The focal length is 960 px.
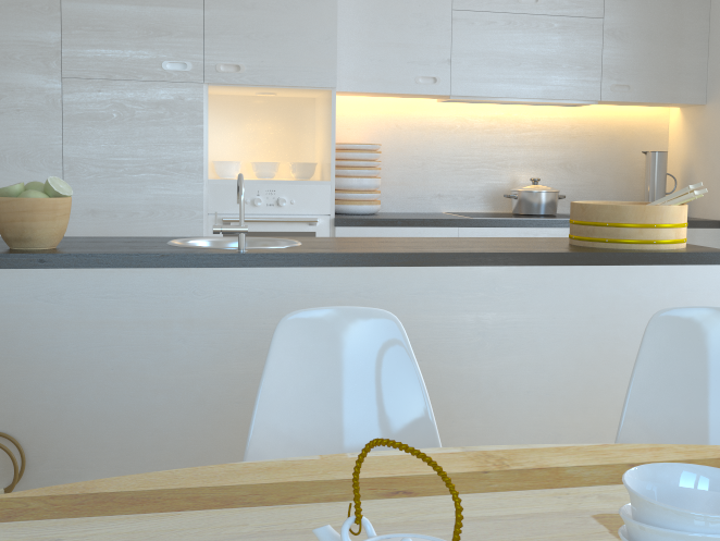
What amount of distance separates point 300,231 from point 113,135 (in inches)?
36.6

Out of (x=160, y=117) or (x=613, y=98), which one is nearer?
(x=160, y=117)

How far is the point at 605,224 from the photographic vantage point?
2974 mm

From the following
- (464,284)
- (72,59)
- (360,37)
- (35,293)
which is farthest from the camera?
(360,37)

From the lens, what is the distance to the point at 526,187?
16.5 feet

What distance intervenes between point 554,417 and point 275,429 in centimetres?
120

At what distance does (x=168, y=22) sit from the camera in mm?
4262

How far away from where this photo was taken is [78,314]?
258 cm

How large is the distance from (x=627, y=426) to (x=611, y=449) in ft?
1.54

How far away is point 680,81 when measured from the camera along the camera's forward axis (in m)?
4.95

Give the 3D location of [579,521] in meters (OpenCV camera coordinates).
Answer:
(0.29, 0.33, 1.27)

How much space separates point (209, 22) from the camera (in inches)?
169

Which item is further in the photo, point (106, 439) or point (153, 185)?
point (153, 185)

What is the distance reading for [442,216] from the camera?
15.9 feet

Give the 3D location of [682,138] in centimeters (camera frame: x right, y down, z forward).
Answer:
(178, -73, 523)

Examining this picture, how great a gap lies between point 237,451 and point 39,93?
2228mm

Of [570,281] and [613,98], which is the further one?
[613,98]

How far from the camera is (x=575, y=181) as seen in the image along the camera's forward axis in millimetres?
5312

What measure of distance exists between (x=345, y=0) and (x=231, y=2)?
59cm

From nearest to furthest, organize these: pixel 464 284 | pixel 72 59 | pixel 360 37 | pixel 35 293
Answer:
pixel 35 293 → pixel 464 284 → pixel 72 59 → pixel 360 37

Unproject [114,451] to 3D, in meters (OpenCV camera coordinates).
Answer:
(-0.66, 0.48, 2.63)

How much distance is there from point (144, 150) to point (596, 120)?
2.50 m

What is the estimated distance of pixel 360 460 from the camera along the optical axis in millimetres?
920
